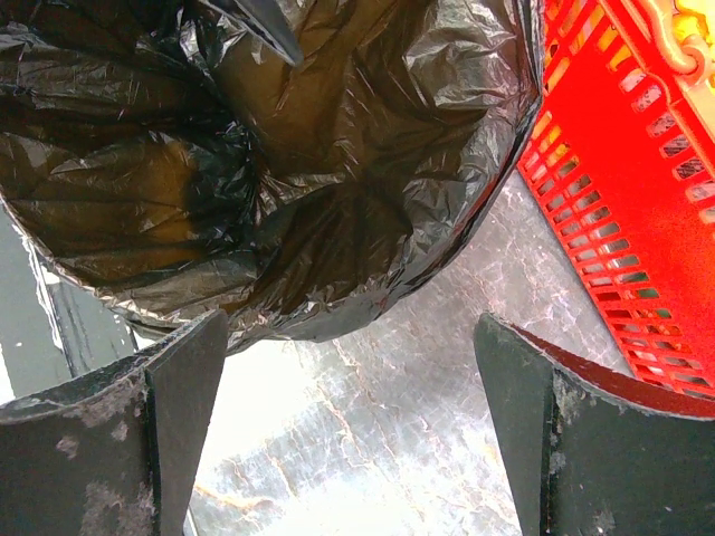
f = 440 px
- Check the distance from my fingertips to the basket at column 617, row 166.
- 27.0 cm
